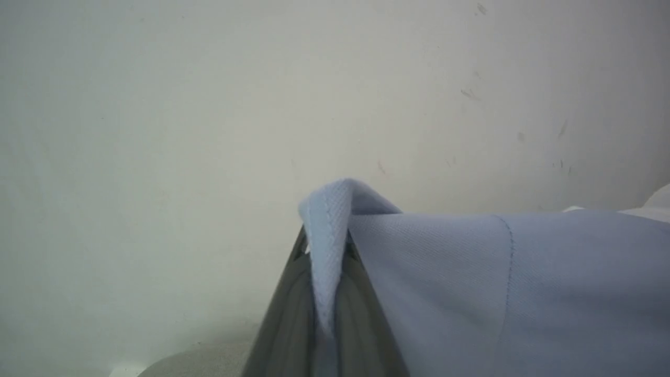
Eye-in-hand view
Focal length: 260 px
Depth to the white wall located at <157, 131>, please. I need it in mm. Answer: 343 millimetres
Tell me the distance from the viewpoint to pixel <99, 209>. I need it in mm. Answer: 393 millimetres
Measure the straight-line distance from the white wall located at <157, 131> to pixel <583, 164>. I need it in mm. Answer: 609 millimetres
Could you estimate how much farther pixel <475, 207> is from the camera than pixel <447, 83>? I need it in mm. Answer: 74 millimetres
